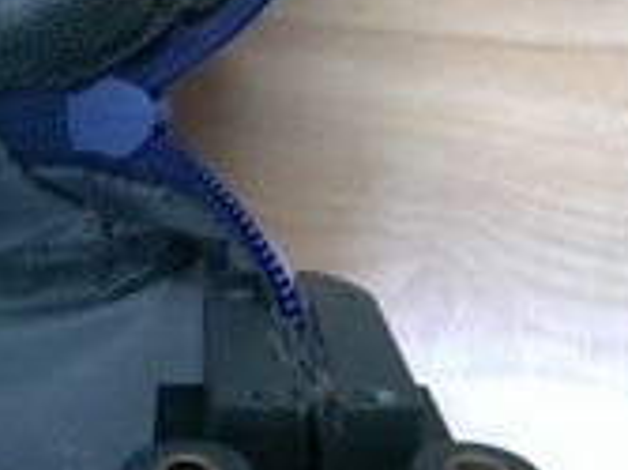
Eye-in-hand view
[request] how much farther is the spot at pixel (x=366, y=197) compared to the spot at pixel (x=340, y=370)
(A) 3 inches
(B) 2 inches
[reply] A
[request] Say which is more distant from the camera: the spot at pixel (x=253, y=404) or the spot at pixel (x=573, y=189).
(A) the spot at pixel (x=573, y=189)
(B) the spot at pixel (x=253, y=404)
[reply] A
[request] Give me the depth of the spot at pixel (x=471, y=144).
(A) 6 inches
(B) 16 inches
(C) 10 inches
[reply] A
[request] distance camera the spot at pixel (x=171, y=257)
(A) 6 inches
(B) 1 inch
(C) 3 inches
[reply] A
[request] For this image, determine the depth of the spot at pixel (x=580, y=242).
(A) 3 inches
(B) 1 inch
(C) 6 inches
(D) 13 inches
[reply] C
